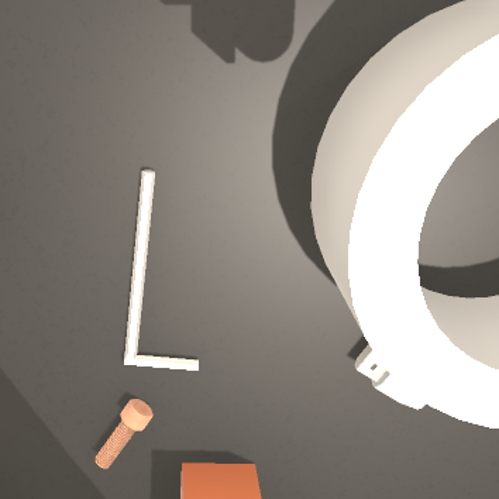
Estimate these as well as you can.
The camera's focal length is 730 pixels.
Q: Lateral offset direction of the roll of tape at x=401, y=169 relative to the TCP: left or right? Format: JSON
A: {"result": "right"}
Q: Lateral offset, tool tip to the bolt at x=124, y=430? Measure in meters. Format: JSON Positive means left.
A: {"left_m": 0.028}
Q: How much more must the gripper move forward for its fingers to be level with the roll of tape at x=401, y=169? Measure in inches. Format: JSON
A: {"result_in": 3.2}
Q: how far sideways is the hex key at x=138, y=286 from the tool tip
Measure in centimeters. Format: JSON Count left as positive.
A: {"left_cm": 2.2}
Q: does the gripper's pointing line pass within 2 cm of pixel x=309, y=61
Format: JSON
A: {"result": false}
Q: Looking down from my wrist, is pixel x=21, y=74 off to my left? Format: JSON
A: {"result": true}
